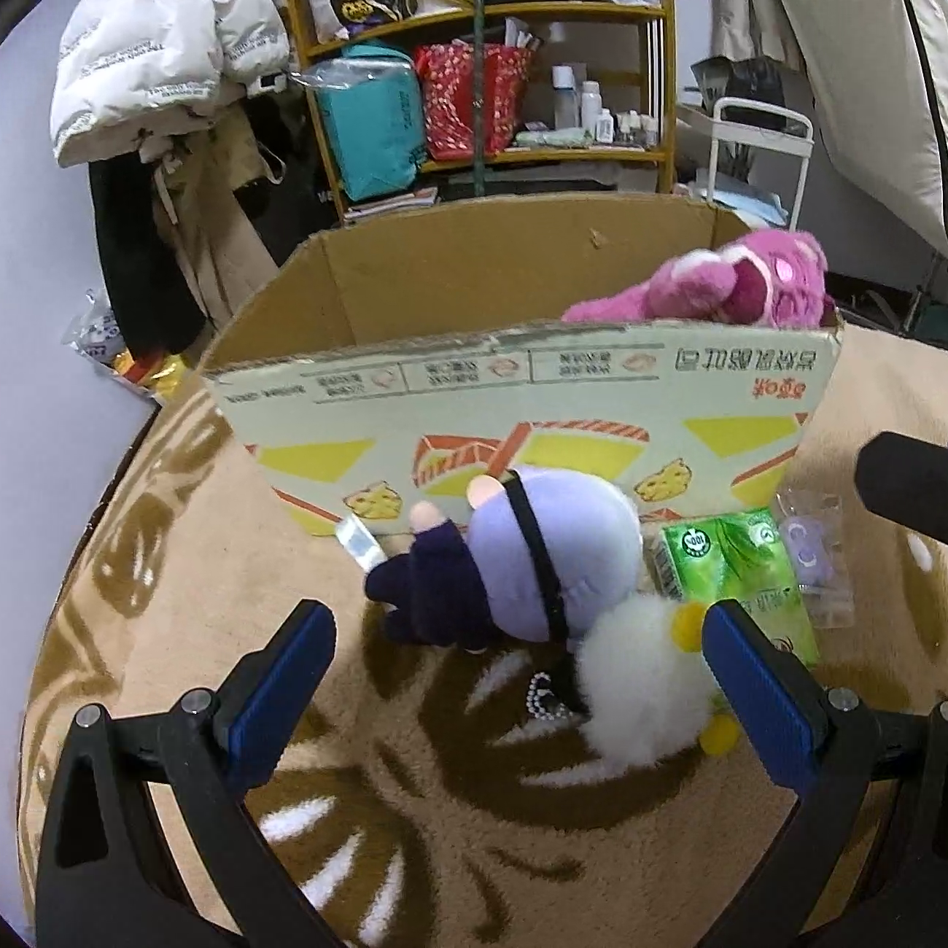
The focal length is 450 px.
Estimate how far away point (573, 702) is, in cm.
15.3
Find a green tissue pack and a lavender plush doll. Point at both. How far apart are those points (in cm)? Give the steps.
Green tissue pack: pixel (730, 554), depth ~ 16.1 cm
Lavender plush doll: pixel (552, 548), depth ~ 14.7 cm
Difference across the image ~ 7.2 cm
Depth difference = 16.1 - 14.7 = 1.4 cm
Distance = sqrt(difference across the image**2 + depth difference**2) = sqrt(7.2**2 + 1.4**2) = 7.3 cm
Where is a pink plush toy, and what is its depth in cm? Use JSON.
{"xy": [766, 278], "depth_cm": 12.8}
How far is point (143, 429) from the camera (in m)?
0.864
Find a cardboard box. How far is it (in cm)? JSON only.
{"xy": [386, 373], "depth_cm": 13.6}
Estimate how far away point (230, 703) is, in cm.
6.3
